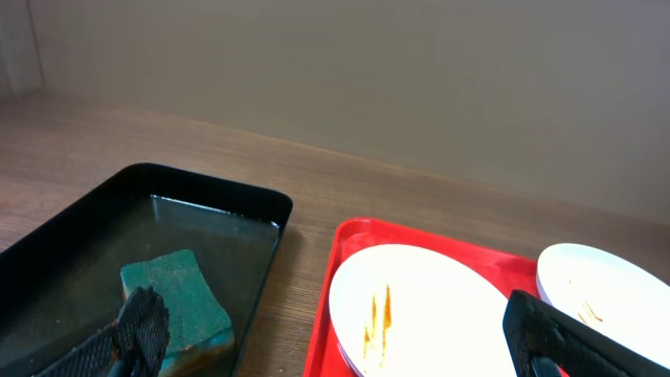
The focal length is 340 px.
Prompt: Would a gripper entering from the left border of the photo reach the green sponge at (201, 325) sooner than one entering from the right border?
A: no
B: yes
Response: B

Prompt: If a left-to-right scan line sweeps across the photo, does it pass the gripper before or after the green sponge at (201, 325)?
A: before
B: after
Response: B

